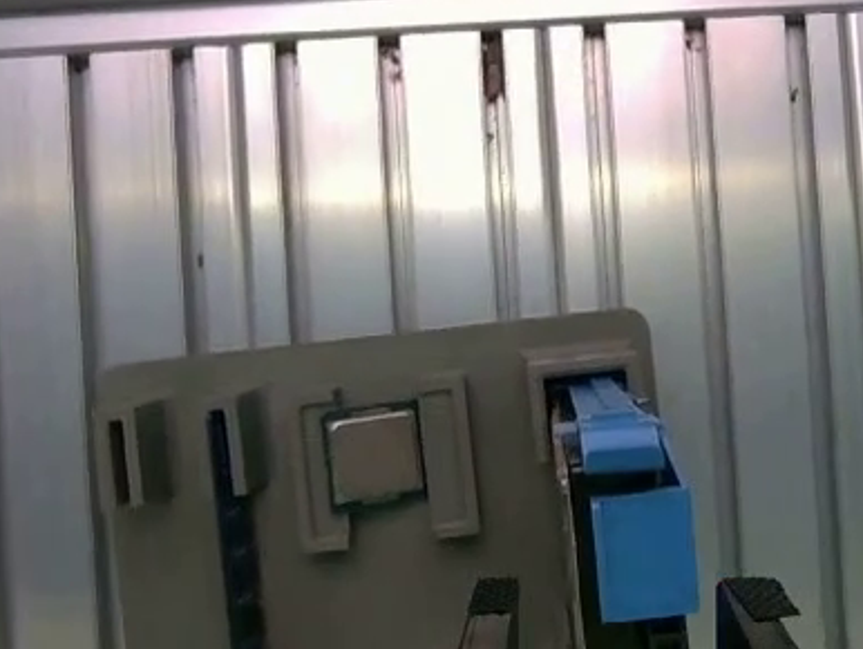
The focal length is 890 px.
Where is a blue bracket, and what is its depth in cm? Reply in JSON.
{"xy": [642, 515], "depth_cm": 18.3}
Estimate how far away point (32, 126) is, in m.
0.34
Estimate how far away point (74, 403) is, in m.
0.34
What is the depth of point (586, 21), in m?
0.35
